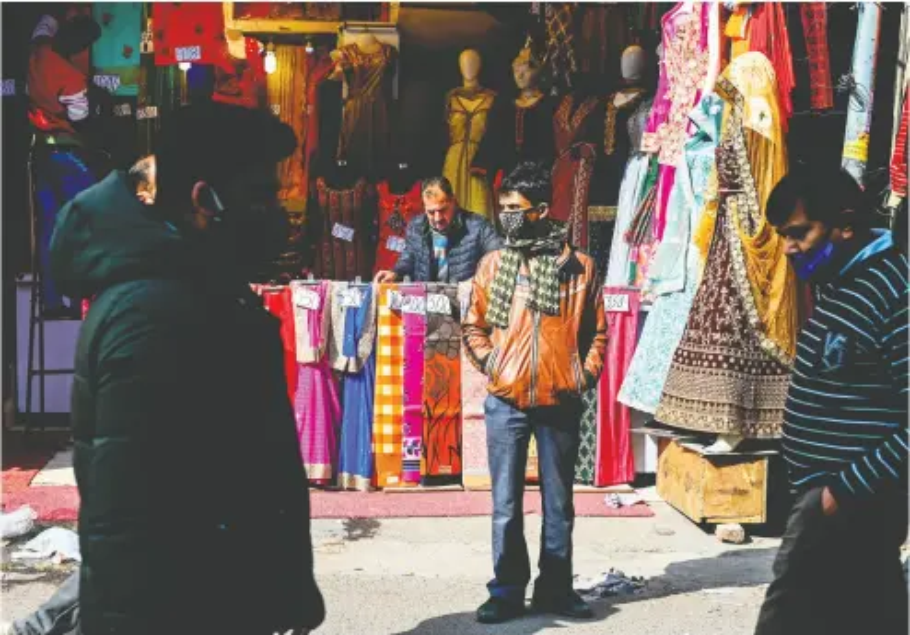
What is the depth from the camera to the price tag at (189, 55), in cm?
983.6
